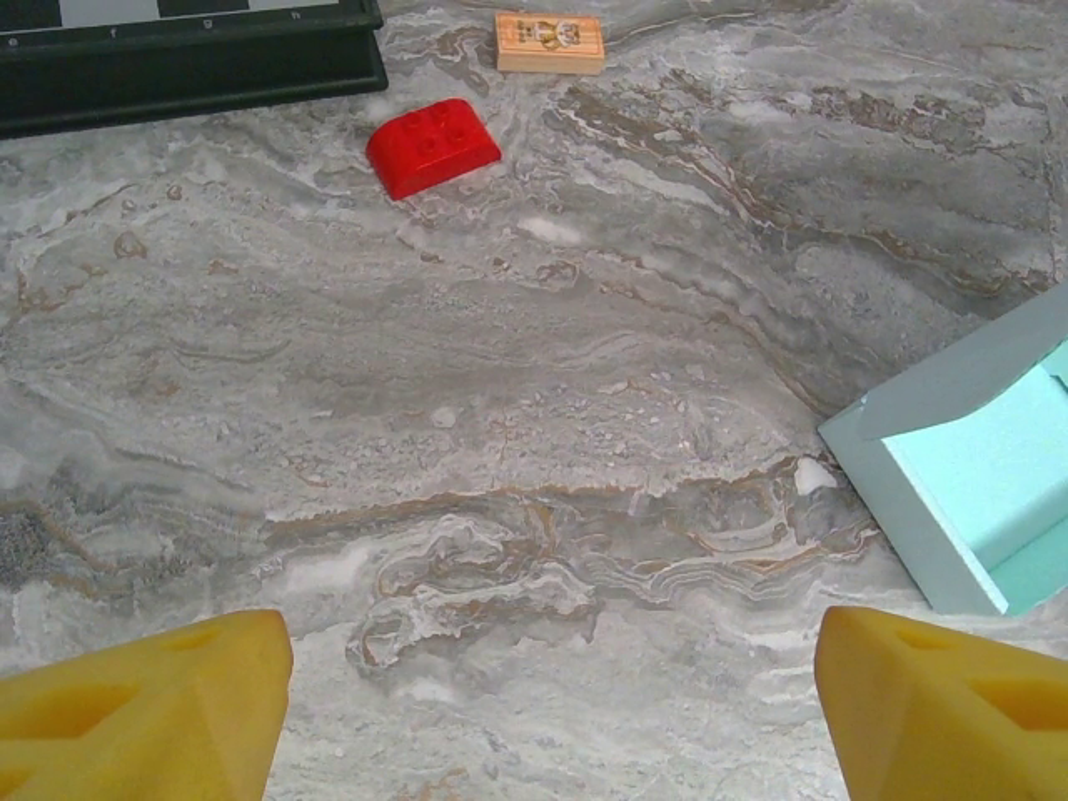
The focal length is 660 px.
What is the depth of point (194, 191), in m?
0.317
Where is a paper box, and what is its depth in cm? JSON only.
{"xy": [952, 449], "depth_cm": 33.2}
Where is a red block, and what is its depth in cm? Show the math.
Position in the image: (436, 142)
Endpoints: (374, 168), (481, 125)
Apparent size = √((481 − 374)² + (168 − 125)²) = 115 px
Actual size ≈ 5.9 cm
Depth = focal length × actual size ÷ apparent size = 660 × 5.9 ÷ 115 = 33.9 cm
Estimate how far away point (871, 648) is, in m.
0.078
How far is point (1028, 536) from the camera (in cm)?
32.3
